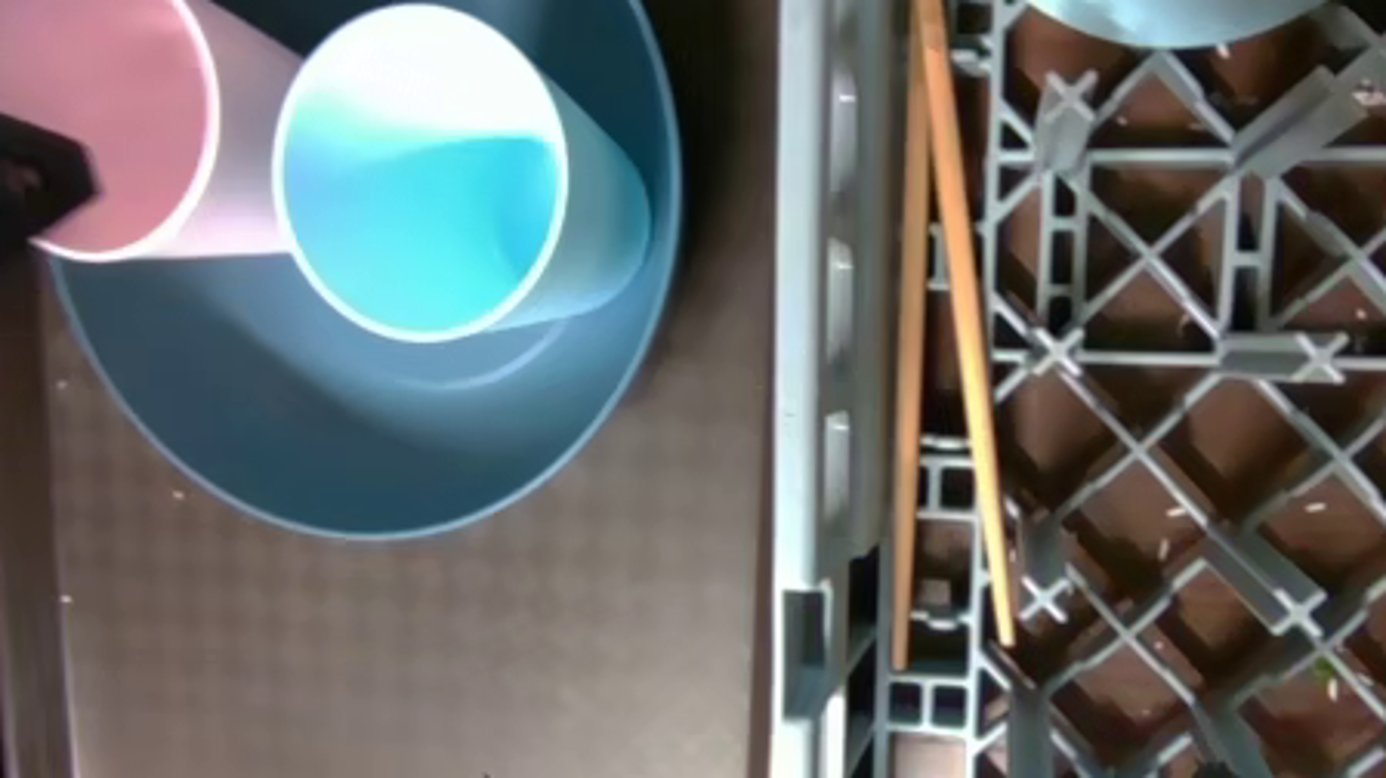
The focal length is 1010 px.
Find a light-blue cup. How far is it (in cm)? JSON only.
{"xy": [458, 189], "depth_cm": 29.5}
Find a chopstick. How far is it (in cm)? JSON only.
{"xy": [933, 20], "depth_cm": 26.5}
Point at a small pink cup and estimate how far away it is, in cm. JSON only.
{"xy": [109, 57], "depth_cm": 25.1}
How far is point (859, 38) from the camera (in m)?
0.240
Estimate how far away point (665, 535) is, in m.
0.330
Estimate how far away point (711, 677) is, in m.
0.334
